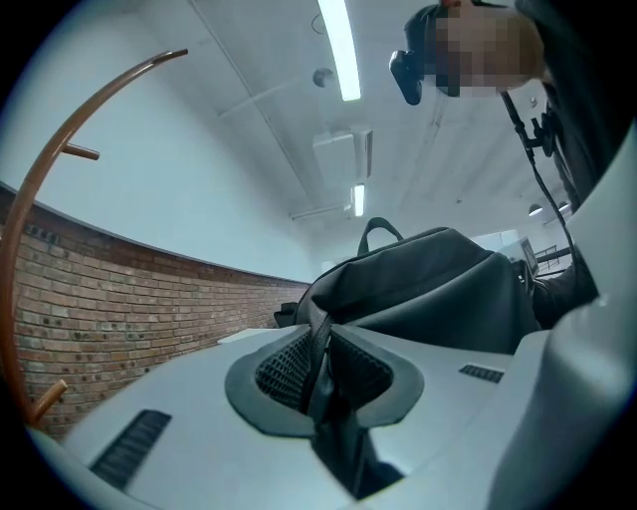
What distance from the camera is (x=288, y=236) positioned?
294.8 cm

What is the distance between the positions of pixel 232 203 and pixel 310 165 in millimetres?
1594

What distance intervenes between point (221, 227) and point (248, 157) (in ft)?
3.917

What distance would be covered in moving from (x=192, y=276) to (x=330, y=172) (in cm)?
210.5

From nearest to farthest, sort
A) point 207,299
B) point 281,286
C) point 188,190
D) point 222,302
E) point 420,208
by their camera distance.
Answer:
point 188,190 < point 207,299 < point 222,302 < point 281,286 < point 420,208

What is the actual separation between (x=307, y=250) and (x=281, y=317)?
7.376 ft

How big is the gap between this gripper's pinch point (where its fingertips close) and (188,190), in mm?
1498

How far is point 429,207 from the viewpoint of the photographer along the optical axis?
3850mm

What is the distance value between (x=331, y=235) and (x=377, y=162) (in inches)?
99.70

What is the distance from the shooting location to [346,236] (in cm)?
454.9

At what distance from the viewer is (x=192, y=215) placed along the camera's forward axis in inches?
39.75

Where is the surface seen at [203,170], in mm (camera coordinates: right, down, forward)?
(-1084, -773, 1107)

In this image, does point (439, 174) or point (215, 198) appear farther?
point (439, 174)

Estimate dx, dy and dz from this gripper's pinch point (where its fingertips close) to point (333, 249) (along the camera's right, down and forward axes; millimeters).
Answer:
(458, -156, 4480)

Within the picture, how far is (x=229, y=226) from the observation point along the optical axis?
1.441 m

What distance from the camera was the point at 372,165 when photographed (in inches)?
103.04

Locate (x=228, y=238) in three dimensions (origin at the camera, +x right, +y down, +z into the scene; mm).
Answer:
(-931, -147, 1413)

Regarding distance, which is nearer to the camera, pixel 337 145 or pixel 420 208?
pixel 337 145

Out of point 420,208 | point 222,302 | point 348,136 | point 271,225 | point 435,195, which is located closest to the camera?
point 222,302

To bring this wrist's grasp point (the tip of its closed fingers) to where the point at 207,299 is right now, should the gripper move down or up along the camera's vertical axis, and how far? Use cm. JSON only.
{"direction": "down", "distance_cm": 37.4}

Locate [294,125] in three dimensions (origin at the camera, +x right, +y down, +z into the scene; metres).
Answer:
(-0.338, -1.756, 1.684)

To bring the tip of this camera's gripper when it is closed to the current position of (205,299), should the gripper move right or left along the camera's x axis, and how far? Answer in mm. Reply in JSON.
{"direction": "left", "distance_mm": 1032}

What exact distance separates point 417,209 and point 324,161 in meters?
3.591

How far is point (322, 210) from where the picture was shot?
10.129ft

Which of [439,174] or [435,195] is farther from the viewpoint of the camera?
[435,195]

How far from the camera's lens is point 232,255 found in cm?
144.0

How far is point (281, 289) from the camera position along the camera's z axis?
2.606 m
